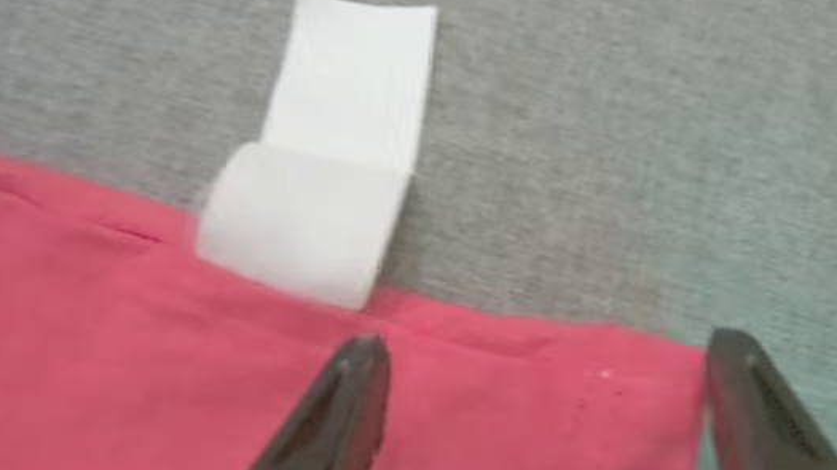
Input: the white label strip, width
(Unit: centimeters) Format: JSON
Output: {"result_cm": 2.7}
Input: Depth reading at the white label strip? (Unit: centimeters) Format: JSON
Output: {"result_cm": 12.7}
